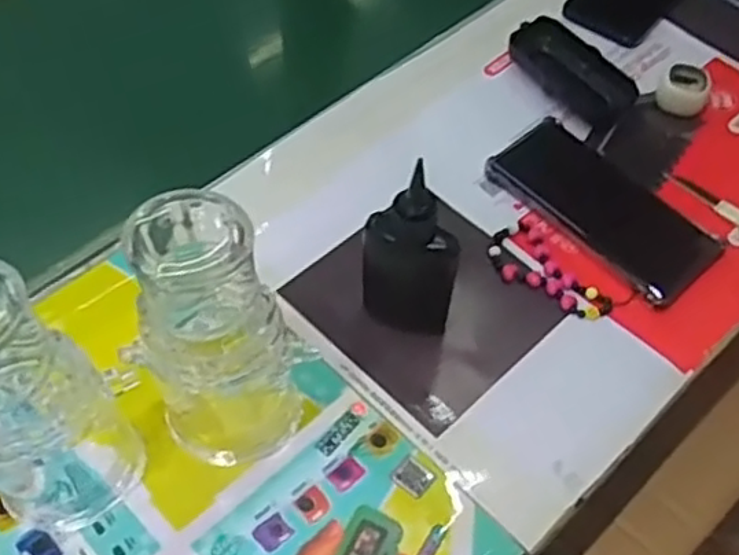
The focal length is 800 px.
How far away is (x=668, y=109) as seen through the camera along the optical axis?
636 mm

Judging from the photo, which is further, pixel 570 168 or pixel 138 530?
pixel 570 168

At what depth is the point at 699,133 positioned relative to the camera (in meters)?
0.631

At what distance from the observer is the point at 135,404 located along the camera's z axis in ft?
1.595

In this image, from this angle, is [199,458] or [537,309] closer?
[199,458]

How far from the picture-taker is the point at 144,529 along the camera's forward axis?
442 millimetres

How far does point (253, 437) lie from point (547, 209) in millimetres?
269

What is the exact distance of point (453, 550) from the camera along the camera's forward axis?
437 mm

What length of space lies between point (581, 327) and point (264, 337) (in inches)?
9.08

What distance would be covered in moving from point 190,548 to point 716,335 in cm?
35.5

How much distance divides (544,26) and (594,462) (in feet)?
1.194

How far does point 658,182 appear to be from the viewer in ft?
1.960

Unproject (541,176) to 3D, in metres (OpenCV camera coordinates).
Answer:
(0.128, -0.074, 0.593)

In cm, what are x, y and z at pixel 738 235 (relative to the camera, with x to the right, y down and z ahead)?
(26.6, -3.0, 57.1)

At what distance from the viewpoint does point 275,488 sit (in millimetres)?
459

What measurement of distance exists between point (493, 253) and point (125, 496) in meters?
0.284

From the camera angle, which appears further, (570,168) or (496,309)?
(570,168)

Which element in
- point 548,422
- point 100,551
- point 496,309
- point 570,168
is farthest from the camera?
point 570,168

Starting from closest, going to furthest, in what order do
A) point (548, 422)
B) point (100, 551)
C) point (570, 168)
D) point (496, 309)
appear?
point (100, 551) → point (548, 422) → point (496, 309) → point (570, 168)

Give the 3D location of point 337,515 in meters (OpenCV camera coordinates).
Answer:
(-0.018, 0.136, 0.449)

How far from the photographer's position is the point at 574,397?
493 millimetres

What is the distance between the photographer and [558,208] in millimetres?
579

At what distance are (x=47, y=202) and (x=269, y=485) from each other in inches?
21.23
